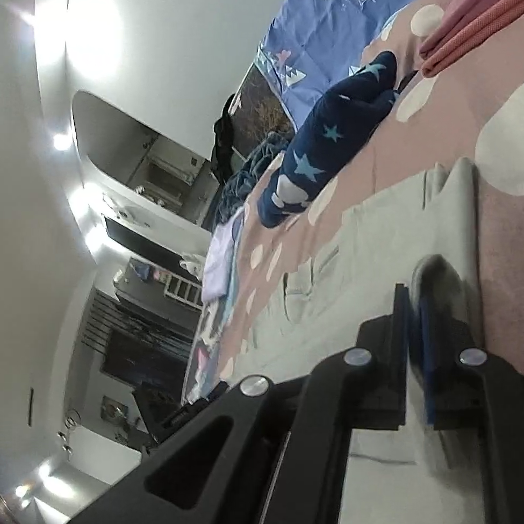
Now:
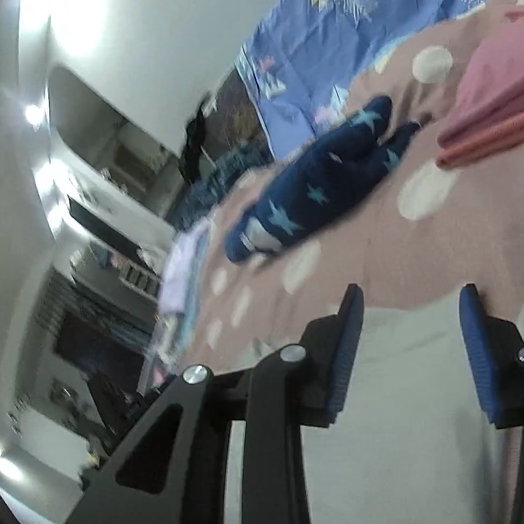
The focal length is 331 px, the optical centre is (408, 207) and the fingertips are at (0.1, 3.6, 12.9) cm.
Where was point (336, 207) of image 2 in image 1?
[350, 144]
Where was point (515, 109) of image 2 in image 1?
[477, 13]
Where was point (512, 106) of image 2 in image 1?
[474, 11]
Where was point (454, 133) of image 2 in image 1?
[432, 44]
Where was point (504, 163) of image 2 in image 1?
[473, 54]
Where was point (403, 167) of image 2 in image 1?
[402, 95]
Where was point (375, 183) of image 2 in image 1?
[382, 116]
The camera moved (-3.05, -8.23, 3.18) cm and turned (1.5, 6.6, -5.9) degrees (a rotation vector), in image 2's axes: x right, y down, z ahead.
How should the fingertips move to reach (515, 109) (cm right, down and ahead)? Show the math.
Same point in image 1: (477, 13)
Lens distortion: too large to triangulate
Depth ~ 21.9 cm
Right of the camera ~ 7.6 cm
Down from the camera ~ -6.9 cm
Offset = (right, down, depth) - fingertips = (7.6, -6.9, 21.9) - (0.1, 3.6, 12.9) = (7.5, -10.5, 9.0) cm
Between the fingers? no
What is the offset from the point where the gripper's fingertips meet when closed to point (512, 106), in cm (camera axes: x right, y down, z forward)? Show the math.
Same point in image 1: (474, 11)
Lens distortion: too large to triangulate
Depth ~ 21.9 cm
Right of the camera ~ 7.4 cm
Down from the camera ~ -7.2 cm
Offset = (right, down, depth) - fingertips = (7.4, -7.2, 21.9) - (0.1, 3.6, 12.9) = (7.3, -10.8, 9.0) cm
Between the fingers? no
